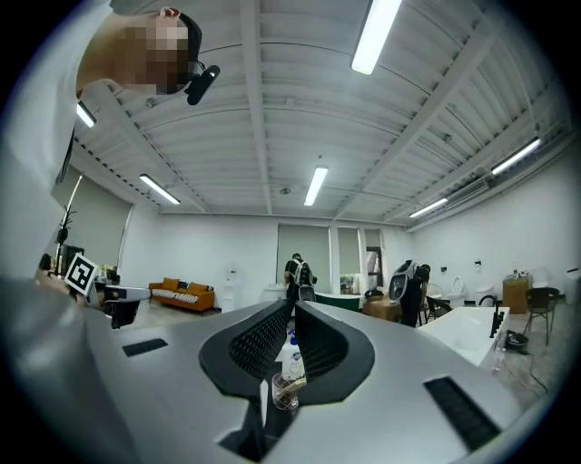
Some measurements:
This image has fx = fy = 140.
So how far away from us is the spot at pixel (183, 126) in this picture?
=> 1.32 metres.
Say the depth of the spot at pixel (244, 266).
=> 3.53 metres.
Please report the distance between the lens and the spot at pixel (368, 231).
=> 4.15 metres.
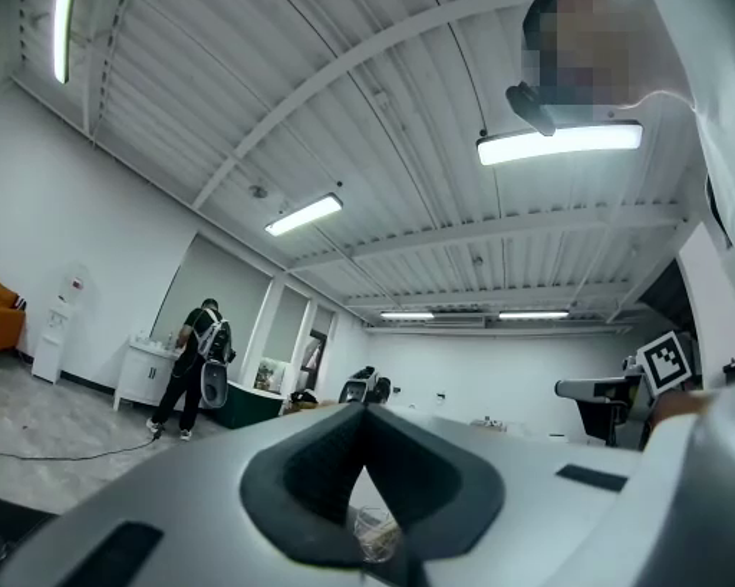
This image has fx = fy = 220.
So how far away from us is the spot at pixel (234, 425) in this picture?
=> 2.38 metres.
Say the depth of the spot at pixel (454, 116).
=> 1.31 metres.
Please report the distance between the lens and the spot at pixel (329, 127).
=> 1.56 metres.
